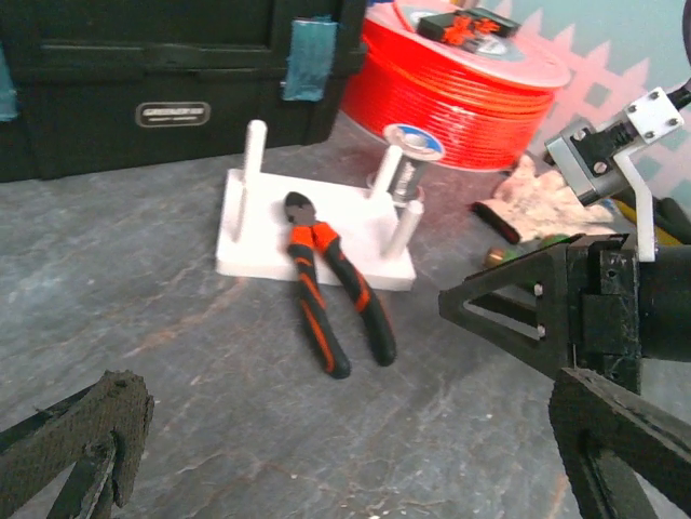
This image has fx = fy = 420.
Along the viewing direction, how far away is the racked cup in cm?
Racked cup not found.
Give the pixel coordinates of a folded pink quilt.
Not in the image.
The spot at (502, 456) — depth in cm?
27.2 cm.
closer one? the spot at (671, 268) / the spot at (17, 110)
The spot at (671, 268).
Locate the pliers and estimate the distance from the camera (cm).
(307, 279), 30.5 cm
